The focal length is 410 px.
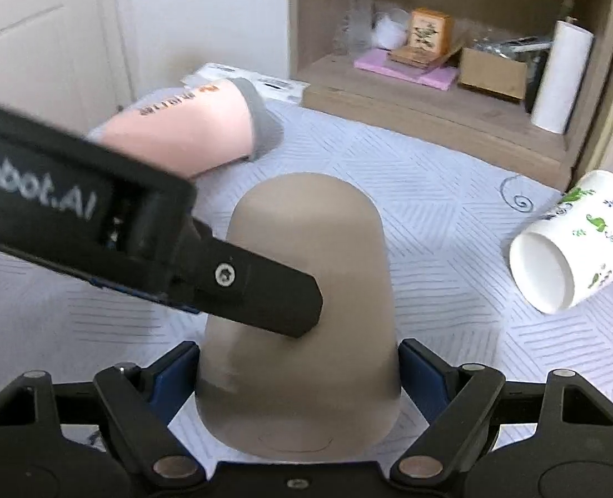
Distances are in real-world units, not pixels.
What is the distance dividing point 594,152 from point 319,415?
21.79 inches

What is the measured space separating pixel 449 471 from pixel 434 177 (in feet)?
0.936

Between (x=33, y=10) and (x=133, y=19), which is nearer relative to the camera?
(x=33, y=10)

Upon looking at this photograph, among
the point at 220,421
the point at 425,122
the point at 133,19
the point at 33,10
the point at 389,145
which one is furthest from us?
the point at 133,19

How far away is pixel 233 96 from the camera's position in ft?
0.921

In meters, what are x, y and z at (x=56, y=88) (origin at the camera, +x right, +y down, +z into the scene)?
(-0.807, -0.528, 1.095)

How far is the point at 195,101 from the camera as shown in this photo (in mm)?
273

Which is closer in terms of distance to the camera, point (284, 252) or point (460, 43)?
point (284, 252)

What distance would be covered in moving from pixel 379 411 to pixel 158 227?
0.282 ft

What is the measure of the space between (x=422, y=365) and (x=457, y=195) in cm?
21.7

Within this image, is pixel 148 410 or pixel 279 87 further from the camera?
pixel 279 87

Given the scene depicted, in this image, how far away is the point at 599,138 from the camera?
1.447 ft

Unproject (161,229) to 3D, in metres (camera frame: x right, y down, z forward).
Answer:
(-0.022, -0.003, 0.061)

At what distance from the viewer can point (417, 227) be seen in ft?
0.901

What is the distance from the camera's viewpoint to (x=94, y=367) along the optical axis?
7.50 inches

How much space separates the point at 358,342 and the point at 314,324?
0.014 metres

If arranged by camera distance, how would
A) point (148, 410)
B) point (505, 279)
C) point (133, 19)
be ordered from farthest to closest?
point (133, 19)
point (505, 279)
point (148, 410)

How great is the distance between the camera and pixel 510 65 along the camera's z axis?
0.589m

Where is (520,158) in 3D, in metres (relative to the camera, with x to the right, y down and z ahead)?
(0.317, -0.135, 0.544)

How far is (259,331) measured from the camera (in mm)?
113

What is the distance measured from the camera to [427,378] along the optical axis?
10.9 cm

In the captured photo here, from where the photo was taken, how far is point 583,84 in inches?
19.39

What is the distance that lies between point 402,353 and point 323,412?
0.034 m
